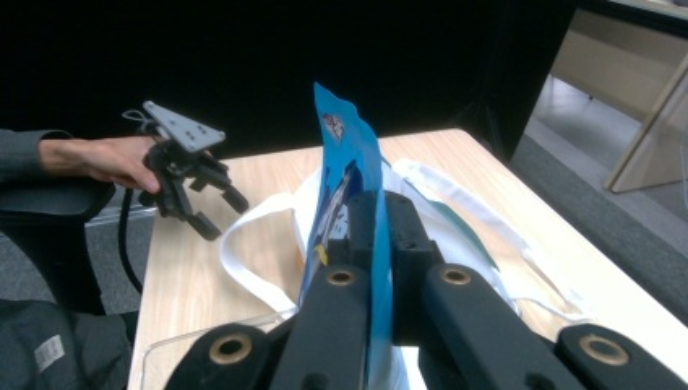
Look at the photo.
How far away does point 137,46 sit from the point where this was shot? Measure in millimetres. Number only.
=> 1004
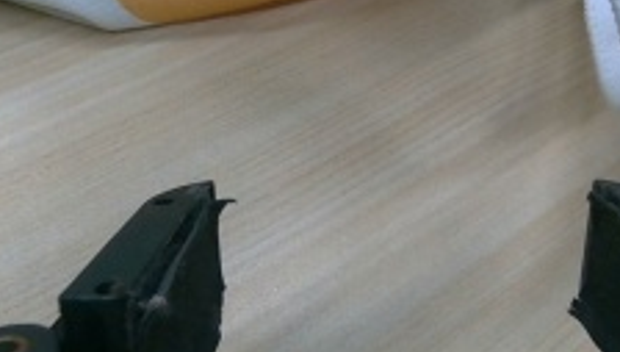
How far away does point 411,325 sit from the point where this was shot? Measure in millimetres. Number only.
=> 131
